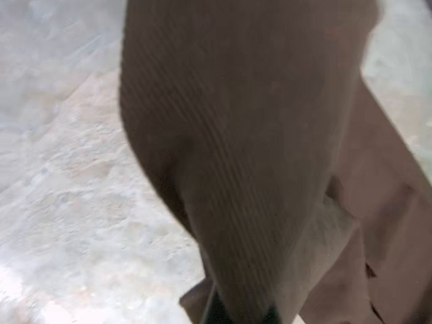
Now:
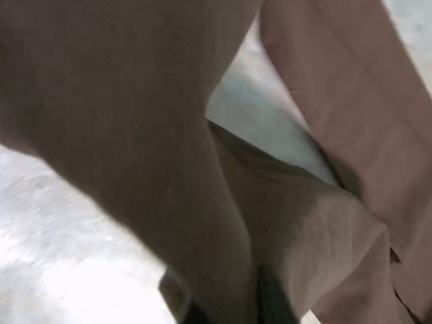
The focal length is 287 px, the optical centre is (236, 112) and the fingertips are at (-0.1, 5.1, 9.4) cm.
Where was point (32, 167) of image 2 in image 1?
[60, 184]
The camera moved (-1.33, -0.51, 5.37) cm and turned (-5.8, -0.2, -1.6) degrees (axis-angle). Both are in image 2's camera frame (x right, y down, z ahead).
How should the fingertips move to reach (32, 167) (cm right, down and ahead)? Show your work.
Same point in image 1: (60, 184)
Lens distortion: small
Without the rotation = (60, 184) rotated by (5.8, 0.2, 1.6) degrees = (63, 149)
Shift in x = 63 - 32 = 31 px
Pixels from centre = 63 - 236 = -173 px
Depth = (focal length · move right - pixels from centre · move ahead) / shift = (287 · (-1.33) - (-173) · 5.37) / 31 = (-381.71 - (-929.01)) / 31 = 547.3 / 31 = 17.7 cm
Right of the camera ≈ -12.7 cm
Down from the camera ≈ 3.1 cm
From the fingertips = (right, down, depth) - fingertips = (-12.7, 3.1, 17.7) - (-0.1, 5.1, 9.4) = (-12.6, -2.0, 8.3) cm
Between the fingers? no
